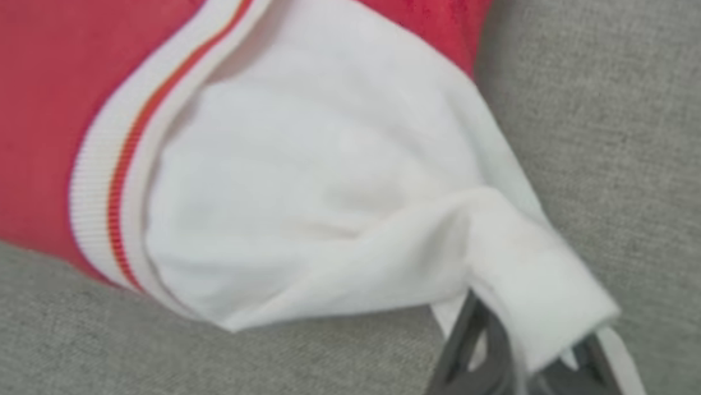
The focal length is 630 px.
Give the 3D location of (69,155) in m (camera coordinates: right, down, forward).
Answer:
(-0.051, -0.007, 0.135)

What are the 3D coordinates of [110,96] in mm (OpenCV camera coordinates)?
(-45, -19, 137)

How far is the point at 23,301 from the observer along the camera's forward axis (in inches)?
6.94

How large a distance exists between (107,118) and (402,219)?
0.061 m

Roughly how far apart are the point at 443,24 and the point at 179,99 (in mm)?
61

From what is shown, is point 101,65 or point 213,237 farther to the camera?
point 101,65

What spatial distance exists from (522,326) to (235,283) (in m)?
0.056

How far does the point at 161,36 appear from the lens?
14.3 centimetres

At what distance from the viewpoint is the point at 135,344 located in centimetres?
16.3

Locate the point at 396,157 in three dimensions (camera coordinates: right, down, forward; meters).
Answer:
(0.008, -0.007, 0.114)

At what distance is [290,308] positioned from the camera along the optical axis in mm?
114

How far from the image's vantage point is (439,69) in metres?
0.126

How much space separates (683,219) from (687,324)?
24 mm

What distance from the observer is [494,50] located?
15.3cm

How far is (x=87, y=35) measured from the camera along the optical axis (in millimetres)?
152

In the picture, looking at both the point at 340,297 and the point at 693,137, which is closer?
the point at 340,297

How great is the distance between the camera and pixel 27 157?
0.143 metres

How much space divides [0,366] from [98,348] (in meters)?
0.028

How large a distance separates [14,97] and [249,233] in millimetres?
67

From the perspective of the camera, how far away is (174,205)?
0.398ft
